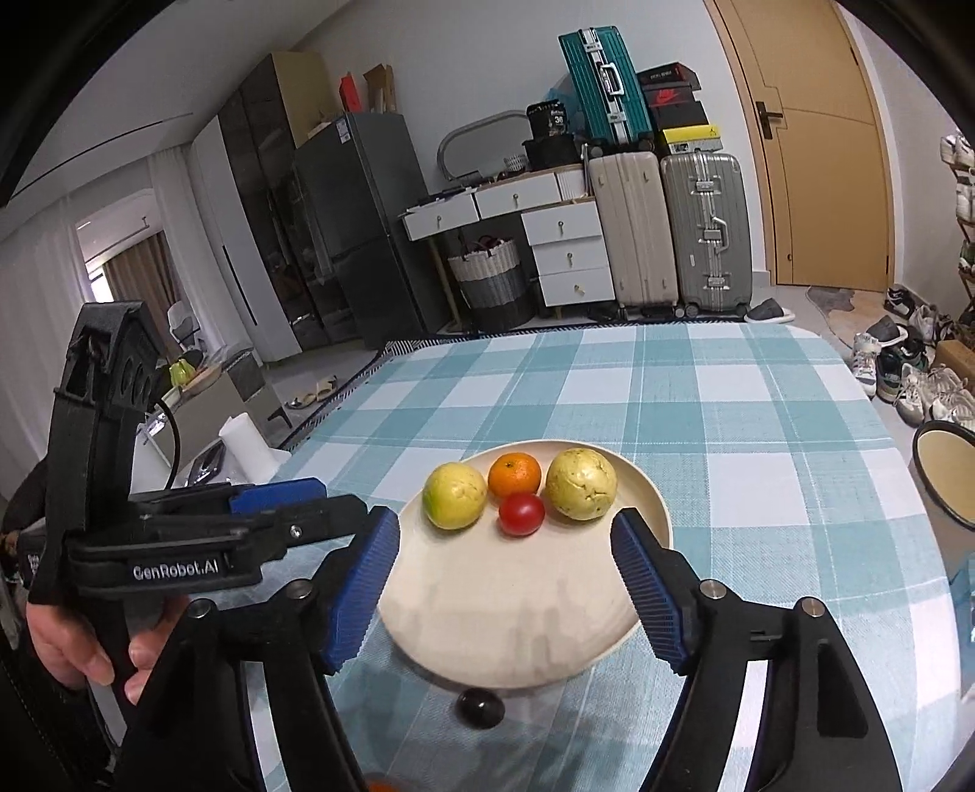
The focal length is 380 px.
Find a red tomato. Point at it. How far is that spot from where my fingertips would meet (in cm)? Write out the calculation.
Where the fingertips would meet: at (508, 525), depth ≈ 12.9 cm
Red tomato: at (523, 510), depth ≈ 24.3 cm
Forward = object depth - fingertip depth = 24.3 - 12.9 = 11.4 cm
Right of the fingertips ≈ 1.1 cm
Down from the fingertips ≈ 2.2 cm
Distance = √(forward² + right² + down²) = √(11.4² + 1.1² + 2.2²) = 11.7 cm
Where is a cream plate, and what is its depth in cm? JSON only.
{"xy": [489, 608], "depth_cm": 21.3}
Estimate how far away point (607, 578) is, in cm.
20.7
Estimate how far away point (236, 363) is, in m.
1.34
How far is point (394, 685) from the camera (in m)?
0.18
